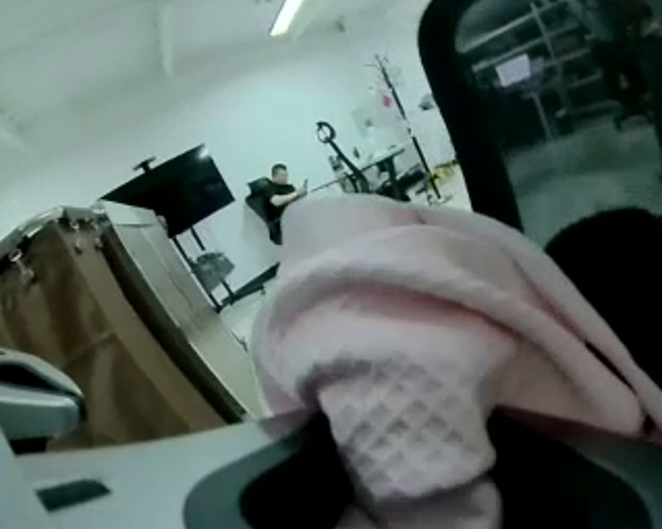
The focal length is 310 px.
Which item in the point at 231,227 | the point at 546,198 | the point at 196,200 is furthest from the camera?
the point at 231,227

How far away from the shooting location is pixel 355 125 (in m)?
4.331

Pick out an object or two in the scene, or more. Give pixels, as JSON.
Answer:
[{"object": "quilted pink cloth", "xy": [395, 500]}]

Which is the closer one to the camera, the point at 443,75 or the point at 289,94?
the point at 443,75

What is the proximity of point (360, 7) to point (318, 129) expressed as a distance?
2.943 metres

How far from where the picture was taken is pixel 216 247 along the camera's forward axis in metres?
3.769

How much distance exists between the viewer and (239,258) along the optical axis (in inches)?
153.59

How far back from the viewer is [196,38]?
305.7 cm

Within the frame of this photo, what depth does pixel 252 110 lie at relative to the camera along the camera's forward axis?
3.757m

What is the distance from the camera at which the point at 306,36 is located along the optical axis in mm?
3886

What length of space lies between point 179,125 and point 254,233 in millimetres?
1538

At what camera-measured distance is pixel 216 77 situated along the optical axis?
3.540 meters

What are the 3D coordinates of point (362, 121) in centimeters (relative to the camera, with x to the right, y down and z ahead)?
(37.6, -204.3, 422.6)

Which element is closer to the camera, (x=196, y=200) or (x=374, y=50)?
(x=196, y=200)

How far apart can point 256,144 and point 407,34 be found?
2.840 metres

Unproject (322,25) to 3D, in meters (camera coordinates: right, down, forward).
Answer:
(-0.304, -3.442, 3.943)

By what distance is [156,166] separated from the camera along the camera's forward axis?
120.38 inches

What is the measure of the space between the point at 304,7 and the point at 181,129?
2003mm
